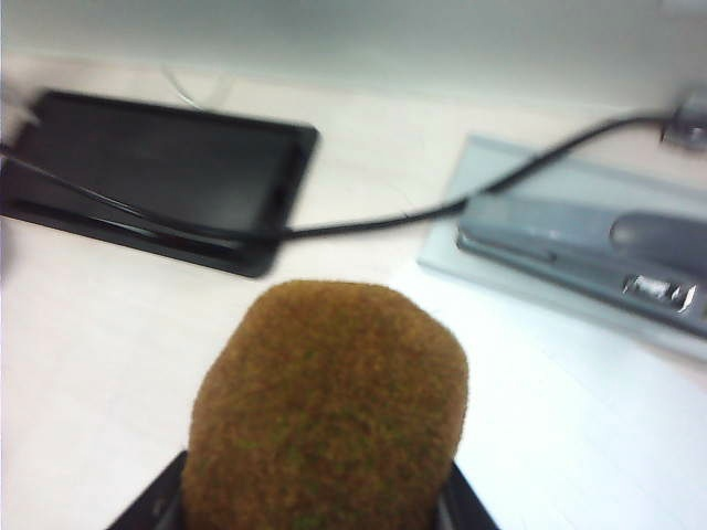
Which one is more in the foreground, the spot at 657,54 or the spot at 60,440? Reply in plain English.
The spot at 657,54, I think.
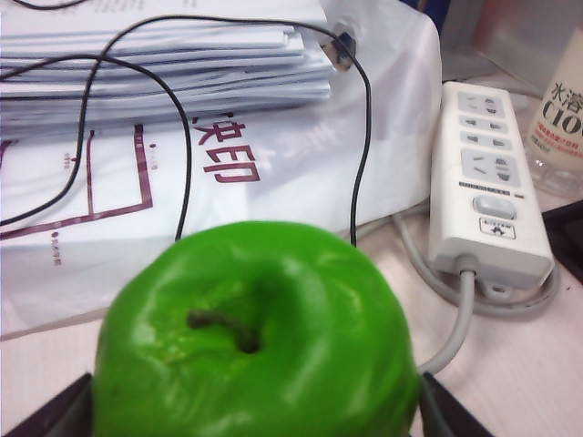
Which one is more in the foreground, the spot at 534,324 or the spot at 380,229? Reply in plain English.
The spot at 534,324, I think.
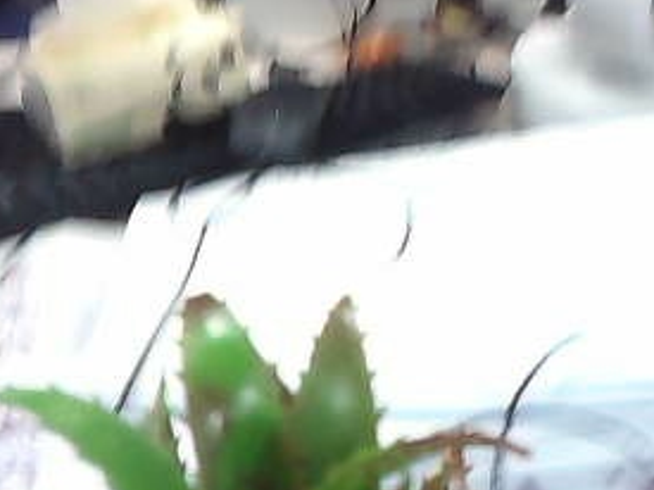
Which one is more in the foreground, the spot at 98,77 or the spot at 400,308? Reply in plain English.
The spot at 400,308, I think.
